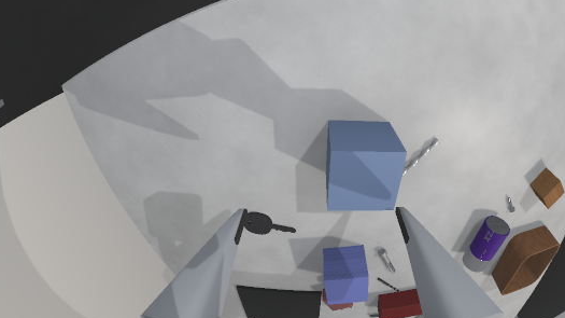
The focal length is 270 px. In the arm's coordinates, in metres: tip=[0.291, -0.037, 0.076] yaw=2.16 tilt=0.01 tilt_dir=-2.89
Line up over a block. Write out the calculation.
Block: pixel (363, 165)
Where the gripper would land: (321, 166)
Offset right in the image ~ 0.025 m
Offset up in the image ~ 0.030 m
Image right, in the arm's axes = (cos(yaw), sin(yaw)) = (cos(2.16), sin(2.16)) = (-0.556, 0.831)
Image up, in the arm's axes = (-sin(yaw), cos(yaw)) = (-0.831, -0.556)
Move = offset right * image right + offset up * image up = 0.025 * (-0.556, 0.831) + 0.030 * (-0.831, -0.556) = (-0.039, 0.004) m
Target = tip + move = (0.291, -0.037) + (-0.039, 0.004) = (0.252, -0.033) m
Distance to move = sqrt((-0.039)**2 + 0.004**2) = 0.039 m
Lined up already (within 0.02 m)? 0.039 >= 0.02, so no
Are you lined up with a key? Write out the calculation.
Key: pixel (263, 224)
Where the gripper would land: (321, 166)
Offset right in the image ~ -0.055 m
Offset up in the image ~ -0.064 m
Image right, in the arm's axes = (cos(yaw), sin(yaw)) = (cos(2.16), sin(2.16)) = (-0.556, 0.831)
Image up, in the arm's axes = (-sin(yaw), cos(yaw)) = (-0.831, -0.556)
Move = offset right * image right + offset up * image up = -0.055 * (-0.556, 0.831) + (-0.064) * (-0.831, -0.556) = (0.084, -0.010) m
Target = tip + move = (0.291, -0.037) + (0.084, -0.010) = (0.375, -0.047) m
Distance to move = sqrt(0.084**2 + (-0.010)**2) = 0.085 m
Lined up (within 0.02 m)? 0.085 >= 0.02, so no
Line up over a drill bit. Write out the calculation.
Drill bit: pixel (422, 154)
Where the gripper would land: (321, 166)
Offset right in the image ~ 0.083 m
Offset up in the image ~ 0.012 m
Image right, in the arm's axes = (cos(yaw), sin(yaw)) = (cos(2.16), sin(2.16)) = (-0.556, 0.831)
Image up, in the arm's axes = (-sin(yaw), cos(yaw)) = (-0.831, -0.556)
Move = offset right * image right + offset up * image up = 0.083 * (-0.556, 0.831) + 0.012 * (-0.831, -0.556) = (-0.056, 0.062) m
Target = tip + move = (0.291, -0.037) + (-0.056, 0.062) = (0.235, 0.025) m
Distance to move = sqrt((-0.056)**2 + 0.062**2) = 0.084 m
Lined up already (within 0.02 m)? 0.084 >= 0.02, so no
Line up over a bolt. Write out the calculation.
Bolt: pixel (390, 264)
Where the gripper would land: (321, 166)
Offset right in the image ~ 0.076 m
Offset up in the image ~ -0.128 m
Image right, in the arm's axes = (cos(yaw), sin(yaw)) = (cos(2.16), sin(2.16)) = (-0.556, 0.831)
Image up, in the arm's axes = (-sin(yaw), cos(yaw)) = (-0.831, -0.556)
Move = offset right * image right + offset up * image up = 0.076 * (-0.556, 0.831) + (-0.128) * (-0.831, -0.556) = (0.064, 0.134) m
Target = tip + move = (0.291, -0.037) + (0.064, 0.134) = (0.355, 0.097) m
Distance to move = sqrt(0.064**2 + 0.134**2) = 0.148 m
Lined up already (within 0.02 m)? 0.148 >= 0.02, so no
